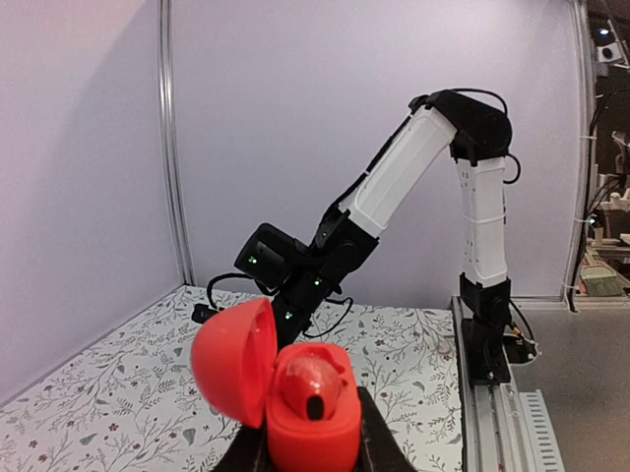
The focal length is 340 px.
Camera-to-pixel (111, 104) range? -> Approx. 25.8 inches
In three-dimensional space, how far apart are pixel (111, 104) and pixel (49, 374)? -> Approx. 23.8 inches
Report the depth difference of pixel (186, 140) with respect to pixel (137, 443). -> Approx. 19.2 inches
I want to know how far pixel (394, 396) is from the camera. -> Approx. 17.6 inches
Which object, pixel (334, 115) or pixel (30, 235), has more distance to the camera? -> Pixel (334, 115)
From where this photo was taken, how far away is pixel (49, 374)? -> Approx. 18.6 inches
